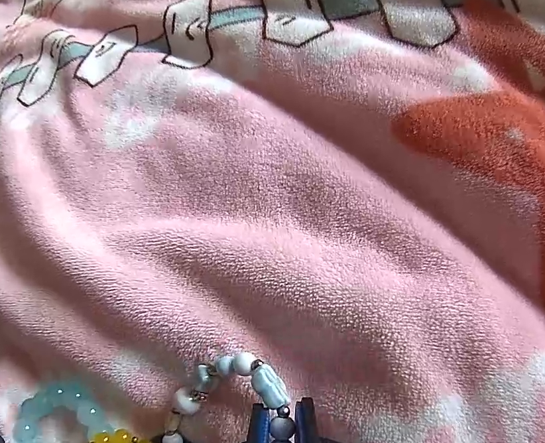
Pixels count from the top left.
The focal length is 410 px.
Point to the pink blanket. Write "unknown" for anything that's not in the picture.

column 339, row 272

